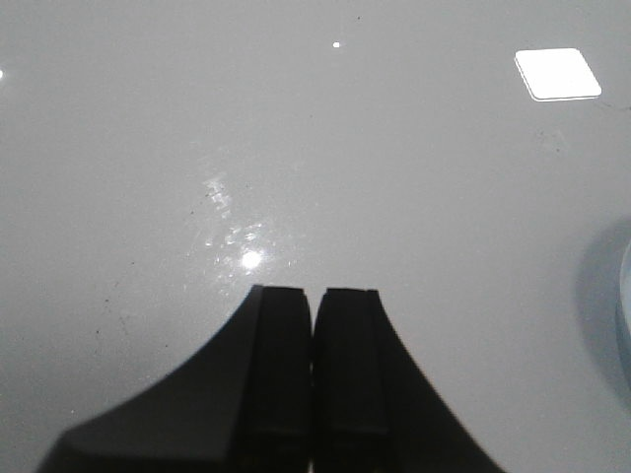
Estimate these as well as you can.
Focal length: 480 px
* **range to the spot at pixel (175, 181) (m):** 0.37
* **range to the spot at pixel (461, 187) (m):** 0.37
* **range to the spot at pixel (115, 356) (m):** 0.29
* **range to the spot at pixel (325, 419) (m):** 0.07
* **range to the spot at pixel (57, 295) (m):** 0.31
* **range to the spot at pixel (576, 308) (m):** 0.31
